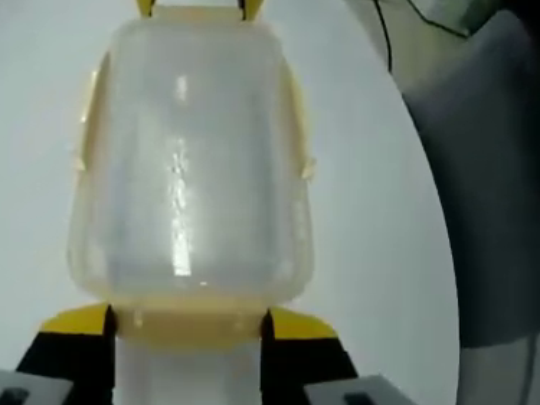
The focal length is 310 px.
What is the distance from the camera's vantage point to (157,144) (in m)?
0.193

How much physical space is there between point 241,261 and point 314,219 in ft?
0.243

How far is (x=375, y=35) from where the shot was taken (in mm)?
1683

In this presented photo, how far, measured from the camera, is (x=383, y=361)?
208 mm

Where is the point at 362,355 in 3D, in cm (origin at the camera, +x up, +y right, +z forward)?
(-11.6, 7.7, 20.6)

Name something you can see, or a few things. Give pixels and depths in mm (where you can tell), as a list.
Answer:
- end latch (192, 317): 108 mm
- grey chair (519, 185)
- clear plastic food container (192, 170)

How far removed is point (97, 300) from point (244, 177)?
0.422ft

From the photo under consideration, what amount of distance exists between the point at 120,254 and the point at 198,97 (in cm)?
12.4

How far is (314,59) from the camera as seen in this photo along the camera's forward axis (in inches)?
11.49

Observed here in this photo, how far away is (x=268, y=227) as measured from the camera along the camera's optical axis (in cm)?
19.3

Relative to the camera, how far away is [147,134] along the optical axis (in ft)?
0.632

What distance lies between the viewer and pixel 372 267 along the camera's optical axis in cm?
23.1

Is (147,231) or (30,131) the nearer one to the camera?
(147,231)

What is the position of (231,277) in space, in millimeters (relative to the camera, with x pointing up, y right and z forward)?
(-44, -22, 176)

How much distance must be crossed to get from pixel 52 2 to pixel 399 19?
2.367 meters

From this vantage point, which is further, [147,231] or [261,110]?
[261,110]

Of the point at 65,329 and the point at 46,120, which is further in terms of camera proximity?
the point at 46,120

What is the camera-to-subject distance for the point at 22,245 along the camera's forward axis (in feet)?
0.544
